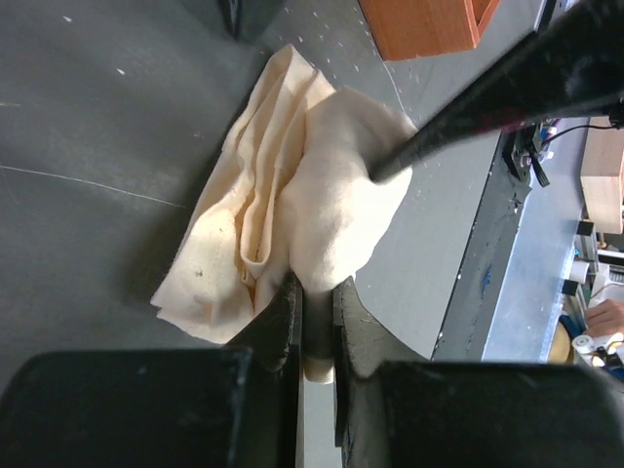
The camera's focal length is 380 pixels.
How far is pixel (80, 27) from where the picture was taken?
Around 3.9 in
How far is pixel (354, 164) from where the picture was taken?
Around 5.0 in
How far is pixel (44, 78) from where the picture was taken?
Around 3.8 in
How far is pixel (586, 136) from where the picture was taken?
Around 26.5 in
